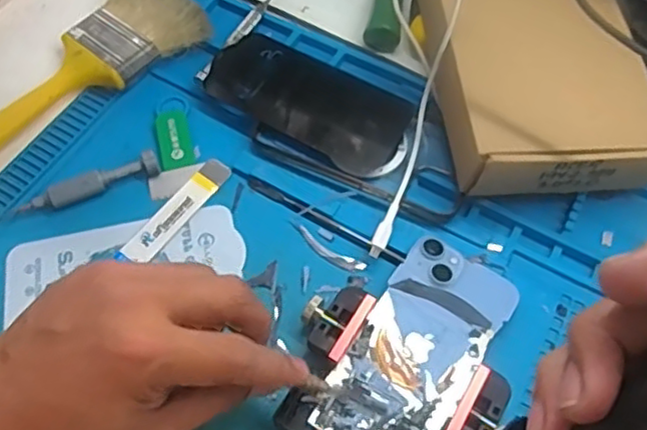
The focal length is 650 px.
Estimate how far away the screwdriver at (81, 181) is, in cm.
43.3
